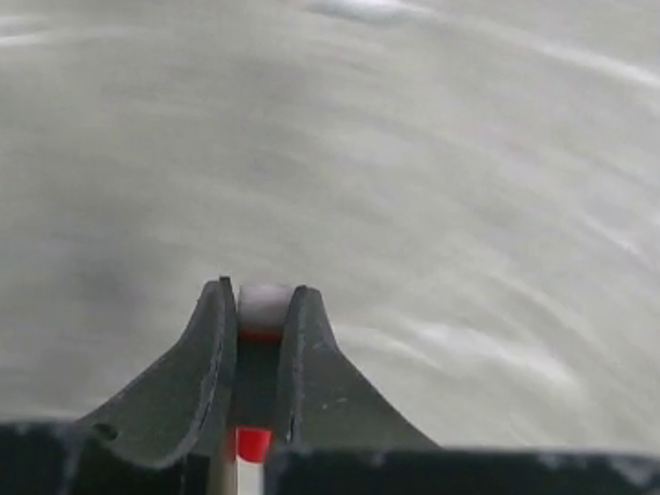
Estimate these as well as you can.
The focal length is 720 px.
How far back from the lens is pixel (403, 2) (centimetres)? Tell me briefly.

The estimated depth of pixel (403, 2) from the camera is 24.8 centimetres.

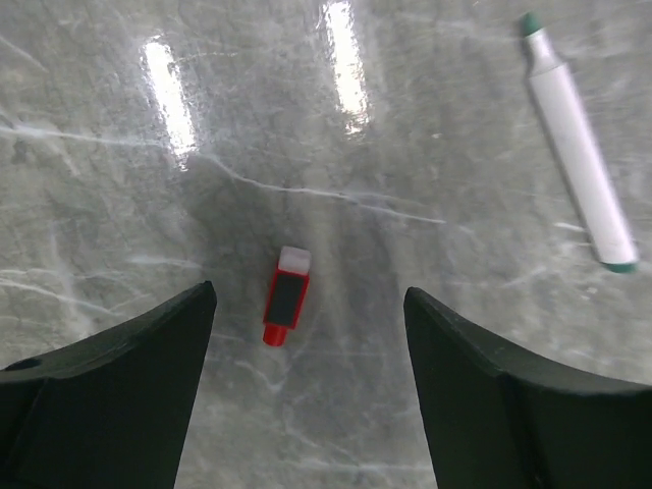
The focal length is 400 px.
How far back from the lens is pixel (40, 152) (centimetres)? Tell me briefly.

The estimated depth of pixel (40, 152) from the camera is 13.8 centimetres.

